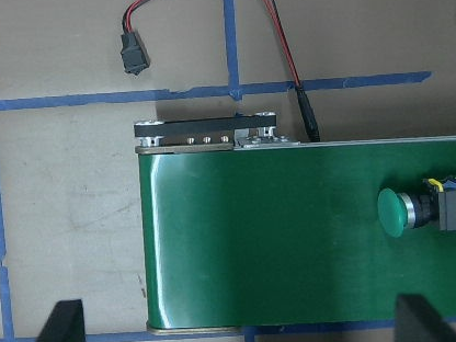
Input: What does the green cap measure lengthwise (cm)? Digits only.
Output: 3.8
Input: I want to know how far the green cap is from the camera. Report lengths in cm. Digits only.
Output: 40.6
